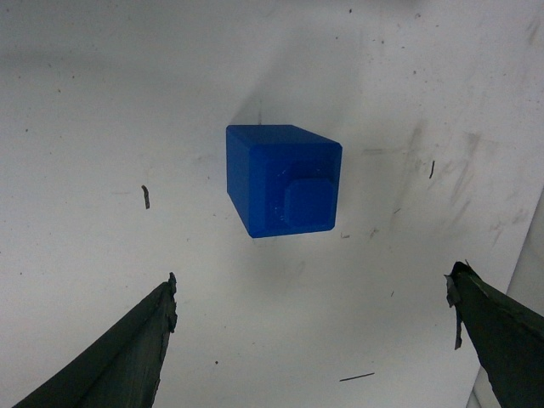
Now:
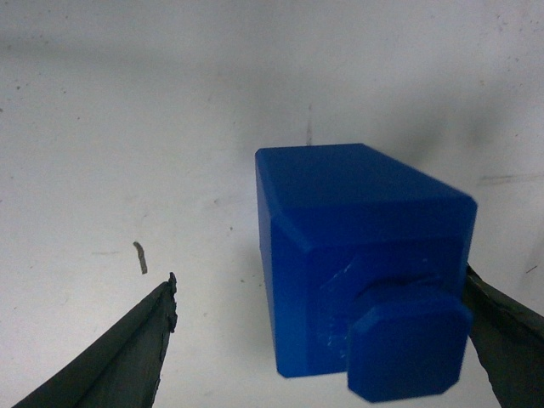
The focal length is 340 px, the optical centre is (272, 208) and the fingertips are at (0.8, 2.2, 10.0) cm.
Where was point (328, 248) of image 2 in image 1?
[274, 163]
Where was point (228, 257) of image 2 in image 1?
[205, 197]
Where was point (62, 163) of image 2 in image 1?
[97, 129]
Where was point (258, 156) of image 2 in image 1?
[229, 128]
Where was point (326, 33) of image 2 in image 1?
[271, 58]
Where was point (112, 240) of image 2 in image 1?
[126, 183]
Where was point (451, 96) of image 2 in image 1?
[344, 99]
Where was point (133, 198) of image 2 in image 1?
[143, 155]
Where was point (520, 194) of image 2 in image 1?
[387, 161]
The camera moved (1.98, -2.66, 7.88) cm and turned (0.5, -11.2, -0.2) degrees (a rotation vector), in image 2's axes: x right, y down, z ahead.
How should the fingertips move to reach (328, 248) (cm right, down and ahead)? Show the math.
Same point in image 1: (274, 163)
Lens distortion: small
With the camera's turn undone = (274, 163) rotated by (-0.5, 11.2, 0.2) degrees = (342, 165)
Parallax in y = 165 - 248 = -83 px
Pixels from centre = 165 - 208 = -43 px
Depth = (focal length · move down - pixels from centre · move ahead) / parallax = (340 · (-2.66) - (-43) · 7.88) / (-83) = (-904.4 - (-338.84)) / (-83) = -565.56 / (-83) = 6.8 cm
Right of the camera = (x - centre x) · depth / focal length = (328 - 272) · 6.8 / 340 = 1.1 cm
Down from the camera = (y - centre y) · depth / focal length = (248 - 208) · 6.8 / 340 = 0.8 cm
Offset = (right, down, depth) - fingertips = (1.1, 0.8, 6.8) - (0.8, 2.2, 10.0) = (0.3, -1.4, -3.2) cm
Between the fingers? no
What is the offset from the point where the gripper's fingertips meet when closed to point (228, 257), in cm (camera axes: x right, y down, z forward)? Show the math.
Same point in image 1: (205, 197)
Lens distortion: small
With the camera's turn undone = (205, 197) rotated by (-0.5, 11.2, 0.2) degrees = (272, 200)
Parallax in y = 200 - 257 = -57 px
Pixels from centre = 200 - 208 = -8 px
Depth = (focal length · move down - pixels from centre · move ahead) / parallax = (340 · (-2.66) - (-8) · 7.88) / (-57) = (-904.4 - (-63.04)) / (-57) = -841.36 / (-57) = 14.8 cm
Right of the camera = (x - centre x) · depth / focal length = (228 - 272) · 14.8 / 340 = -1.9 cm
Down from the camera = (y - centre y) · depth / focal length = (257 - 208) · 14.8 / 340 = 2.1 cm
Offset = (right, down, depth) - fingertips = (-1.9, 2.1, 14.8) - (0.8, 2.2, 10.0) = (-2.7, -0.1, 4.8) cm
Between the fingers? no
